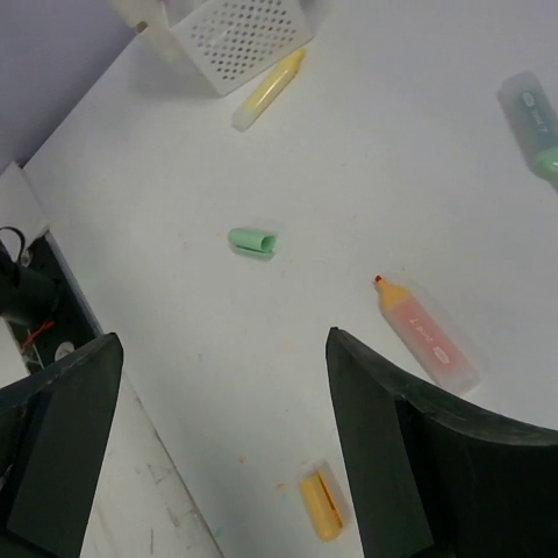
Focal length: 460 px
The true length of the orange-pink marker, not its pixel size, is 10 centimetres.
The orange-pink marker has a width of 3 centimetres.
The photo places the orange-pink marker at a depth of 32 centimetres.
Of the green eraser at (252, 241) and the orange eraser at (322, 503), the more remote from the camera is the green eraser.
